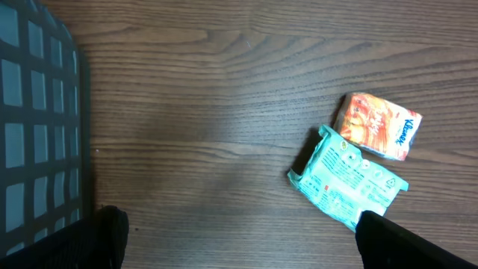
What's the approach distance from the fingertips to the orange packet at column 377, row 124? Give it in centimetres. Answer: Looks like 15.9 cm.
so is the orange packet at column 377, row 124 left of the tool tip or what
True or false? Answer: false
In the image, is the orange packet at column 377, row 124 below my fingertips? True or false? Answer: False.
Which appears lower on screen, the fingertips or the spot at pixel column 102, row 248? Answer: The spot at pixel column 102, row 248 is lower in the shot.
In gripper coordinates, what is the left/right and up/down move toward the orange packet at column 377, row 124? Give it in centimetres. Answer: Go 14.3 cm right and 2.8 cm down.
